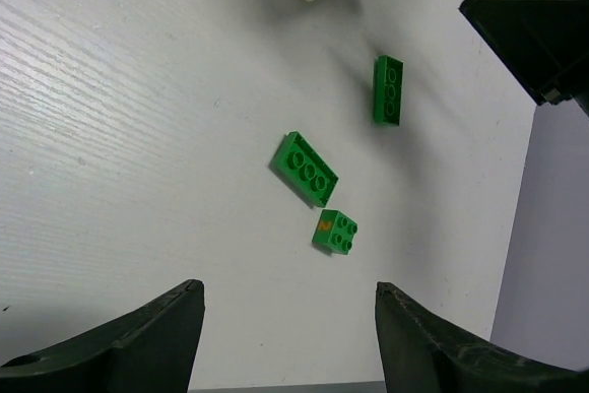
[INFO] fingertips to the small square lego at [335, 230] along approach axis: 15 centimetres
[INFO] fingertip distance (the long green lego at [388, 89]): 32 centimetres
[INFO] L/R of the small square lego at [335, 230] w.r.t. gripper: right
